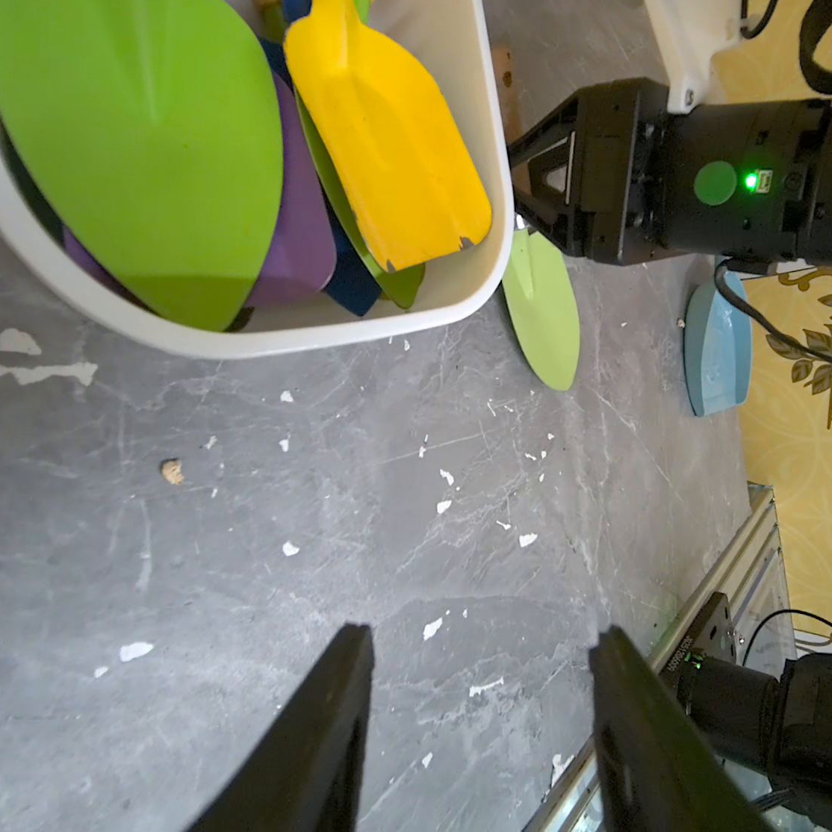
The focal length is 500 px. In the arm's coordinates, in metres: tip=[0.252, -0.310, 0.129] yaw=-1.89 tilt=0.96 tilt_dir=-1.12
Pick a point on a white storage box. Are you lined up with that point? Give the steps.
White storage box: pixel (426, 15)
Where the gripper would land, going straight down: (228, 555)
Error right in the picture ≈ 0.056 m
Error up in the picture ≈ 0.210 m
Picture right, in the arm's axes = (cos(yaw), sin(yaw)) = (cos(-1.89), sin(-1.89)) = (-0.314, -0.949)
Picture up, in the arm's axes = (-sin(yaw), cos(yaw)) = (0.949, -0.314)
Move = error right × picture right + error up × picture up = 0.056 × (-0.314, -0.949) + 0.210 × (0.949, -0.314) = (0.182, -0.119) m
Target = tip + move = (0.252, -0.310) + (0.182, -0.119) = (0.434, -0.429) m
Distance to move = √(0.182² + (-0.119)²) = 0.217 m
Lined up (within 0.02 m)? 0.217 ≥ 0.02, so no
